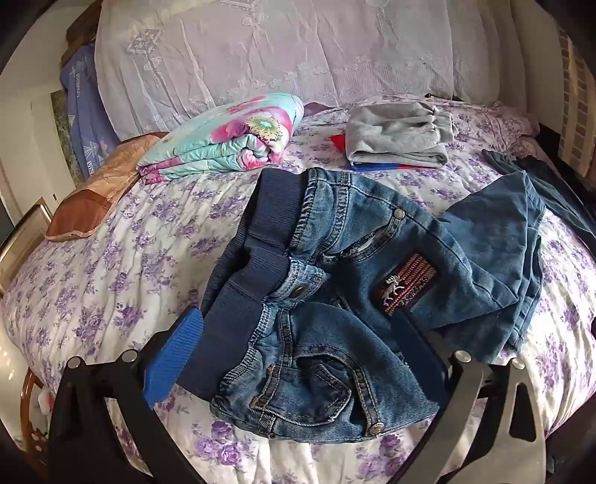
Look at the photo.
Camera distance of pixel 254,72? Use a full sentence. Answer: Pixel 254,72 has a depth from the camera of 66.0cm.
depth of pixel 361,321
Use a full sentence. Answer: The camera sees pixel 361,321 at a depth of 17.5cm.
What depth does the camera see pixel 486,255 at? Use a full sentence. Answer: The estimated depth of pixel 486,255 from the camera is 19.3cm.
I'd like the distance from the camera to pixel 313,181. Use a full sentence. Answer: From the lens, pixel 313,181 is about 18.9cm away.
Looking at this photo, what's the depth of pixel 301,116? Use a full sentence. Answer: From the lens, pixel 301,116 is about 70.4cm away.
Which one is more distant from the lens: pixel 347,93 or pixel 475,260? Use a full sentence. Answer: Of the pair pixel 347,93 and pixel 475,260, the one farther out is pixel 347,93.
